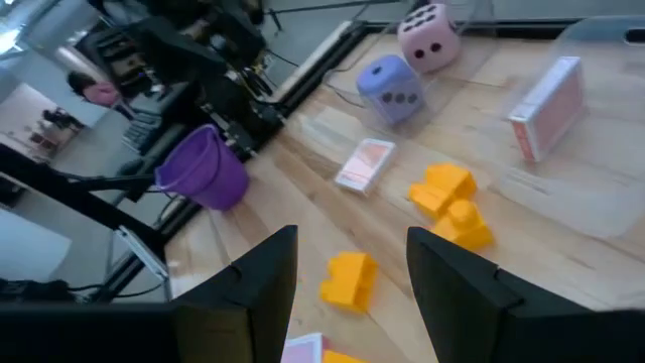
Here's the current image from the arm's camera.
If a second camera were placed far out along the first camera's view direction, facing back at it, which object would it see as more distant, the card deck or the purple die at (390,83)?
A) the purple die B) the card deck
B) the card deck
Picture this frame reflected across its horizontal center line. On which side of the card deck, left or right, does the purple die at (390,83) land?
A) left B) right
A) left
If a robot told to pick up whichever of the purple die at (390,83) or the card deck is on the left grabbed the wrong one, which did it grab?
A) the card deck B) the purple die
A) the card deck
If the true camera distance of the card deck were mistakenly recorded as the distance of the purple die at (390,83), would the recorded value for the purple die at (390,83) be too high or too low?
A) too high B) too low
B) too low
